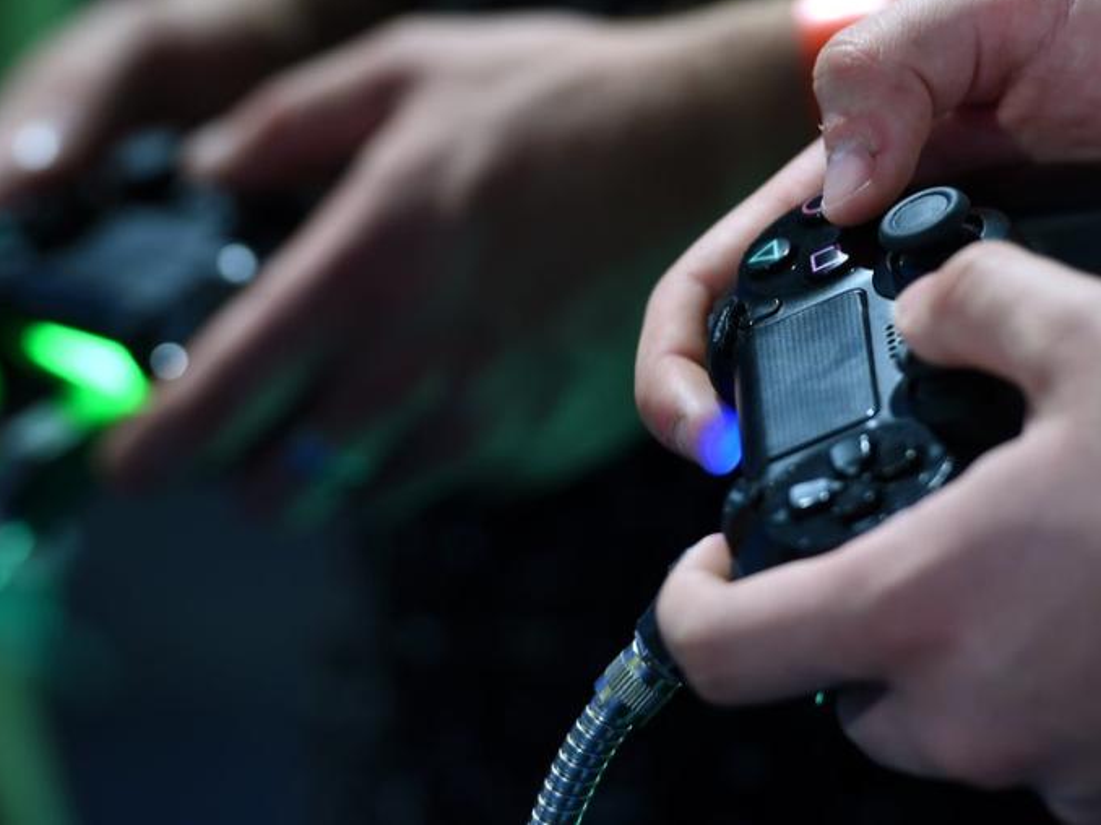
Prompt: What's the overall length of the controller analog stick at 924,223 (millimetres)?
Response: 21 millimetres

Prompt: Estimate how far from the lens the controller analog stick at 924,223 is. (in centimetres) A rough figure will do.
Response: 59 centimetres

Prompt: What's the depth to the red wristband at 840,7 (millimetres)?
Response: 748 millimetres

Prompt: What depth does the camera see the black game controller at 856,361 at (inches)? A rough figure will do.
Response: 23 inches

